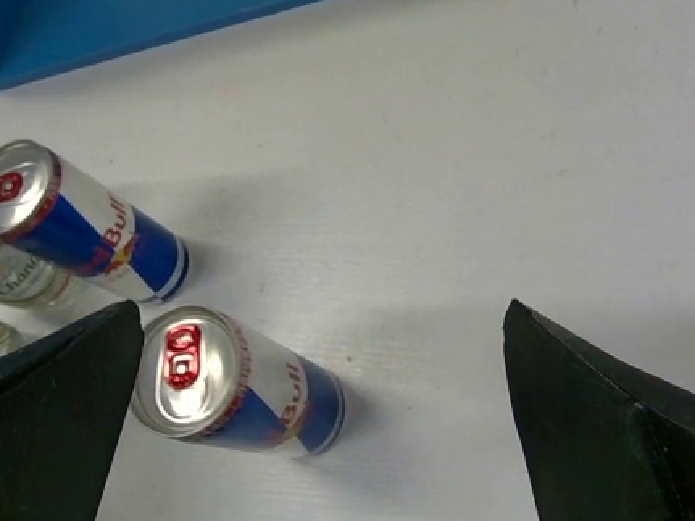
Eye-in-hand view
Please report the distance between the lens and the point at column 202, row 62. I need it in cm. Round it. 48
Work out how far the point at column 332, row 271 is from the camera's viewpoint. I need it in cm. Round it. 38
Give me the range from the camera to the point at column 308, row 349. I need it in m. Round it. 0.37
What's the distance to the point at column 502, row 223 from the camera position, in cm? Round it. 36
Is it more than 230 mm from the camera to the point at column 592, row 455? no
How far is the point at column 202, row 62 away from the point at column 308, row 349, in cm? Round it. 25
